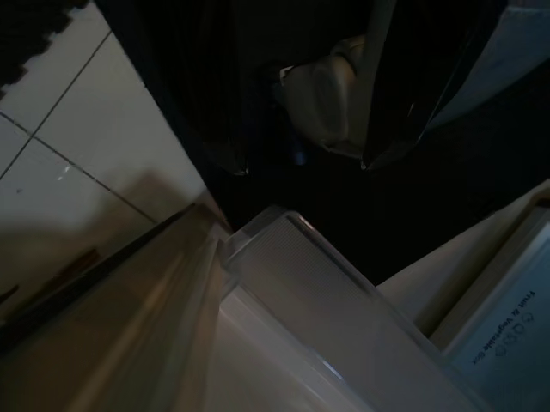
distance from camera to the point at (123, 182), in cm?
Close to 61.5 cm.
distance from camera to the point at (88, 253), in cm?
Close to 62.6 cm.
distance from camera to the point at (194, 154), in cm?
Close to 62.1 cm.
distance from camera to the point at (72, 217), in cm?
Close to 61.6 cm.
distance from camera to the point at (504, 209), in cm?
Close to 70.0 cm.
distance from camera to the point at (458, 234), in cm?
Close to 69.6 cm.
